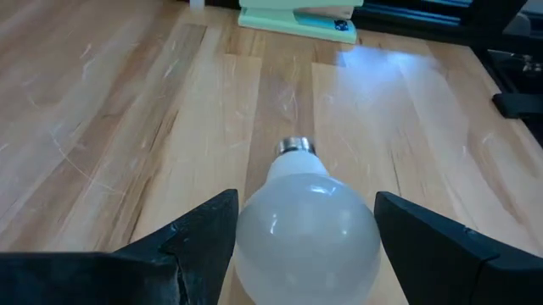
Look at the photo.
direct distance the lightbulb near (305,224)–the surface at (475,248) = 46 millimetres.
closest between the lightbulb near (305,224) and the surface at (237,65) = The lightbulb near (305,224).
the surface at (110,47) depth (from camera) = 228 millimetres.
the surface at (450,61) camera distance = 288 millimetres.
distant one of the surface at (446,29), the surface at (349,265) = The surface at (446,29).
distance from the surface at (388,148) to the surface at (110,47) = 237 millimetres.
